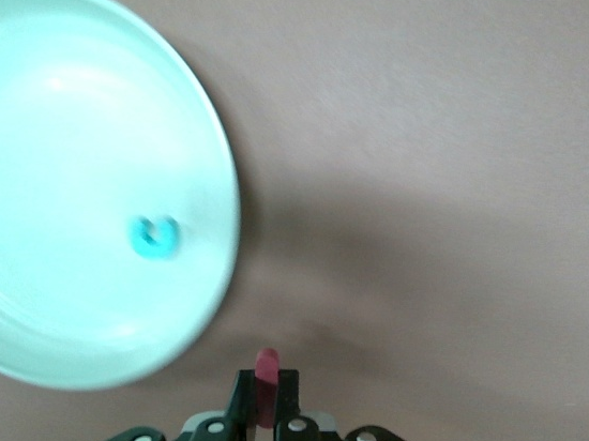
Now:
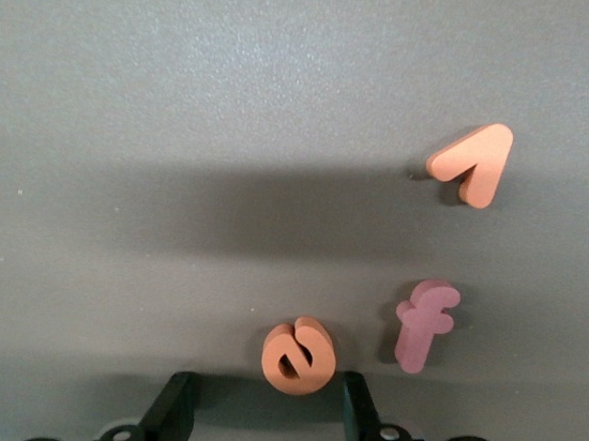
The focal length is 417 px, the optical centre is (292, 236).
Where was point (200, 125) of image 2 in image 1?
out of view
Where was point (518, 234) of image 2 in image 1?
out of view
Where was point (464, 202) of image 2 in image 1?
out of view
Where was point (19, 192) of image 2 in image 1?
[570, 405]
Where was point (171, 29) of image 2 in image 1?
out of view
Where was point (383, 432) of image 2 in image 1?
on the gripper
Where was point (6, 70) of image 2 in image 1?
out of view
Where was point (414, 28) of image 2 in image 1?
out of view
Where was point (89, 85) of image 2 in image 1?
out of view
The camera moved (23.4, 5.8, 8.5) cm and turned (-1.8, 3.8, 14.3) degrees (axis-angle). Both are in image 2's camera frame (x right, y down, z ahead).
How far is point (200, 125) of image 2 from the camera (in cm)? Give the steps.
Same point in image 1: out of view, so can't triangulate
Depth ≈ 13.1 cm
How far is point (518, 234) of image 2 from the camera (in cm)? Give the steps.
Same point in image 1: out of view, so can't triangulate
Depth ≈ 13.9 cm
